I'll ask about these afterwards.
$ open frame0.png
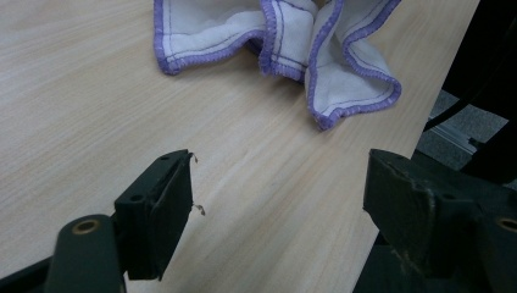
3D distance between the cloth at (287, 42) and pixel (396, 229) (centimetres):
12.2
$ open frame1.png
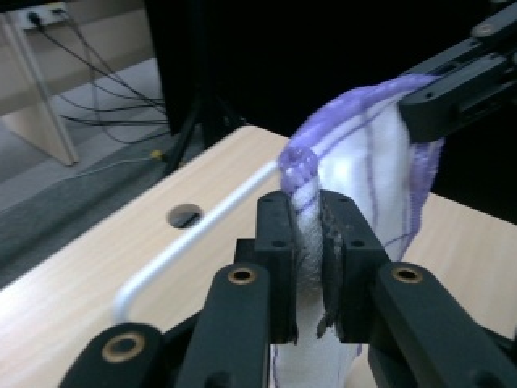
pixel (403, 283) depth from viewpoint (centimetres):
6.4
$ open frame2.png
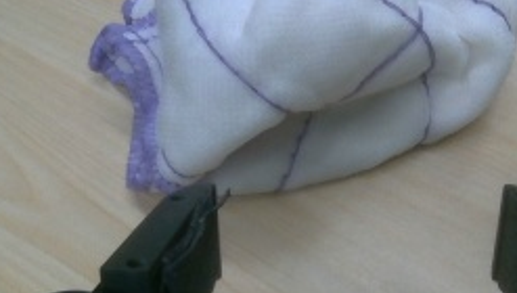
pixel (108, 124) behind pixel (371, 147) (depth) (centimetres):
3.1
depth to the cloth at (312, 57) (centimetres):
11.8
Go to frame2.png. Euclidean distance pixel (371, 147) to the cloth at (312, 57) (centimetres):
4.5
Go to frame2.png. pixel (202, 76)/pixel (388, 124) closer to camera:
pixel (202, 76)
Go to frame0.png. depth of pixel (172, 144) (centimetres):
14.2
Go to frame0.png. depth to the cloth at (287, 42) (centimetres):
16.0
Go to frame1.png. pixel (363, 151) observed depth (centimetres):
12.0
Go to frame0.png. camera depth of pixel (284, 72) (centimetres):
16.5
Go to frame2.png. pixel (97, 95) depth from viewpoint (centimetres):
19.0
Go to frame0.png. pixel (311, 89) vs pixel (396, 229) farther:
pixel (311, 89)
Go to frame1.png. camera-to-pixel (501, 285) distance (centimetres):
39.5
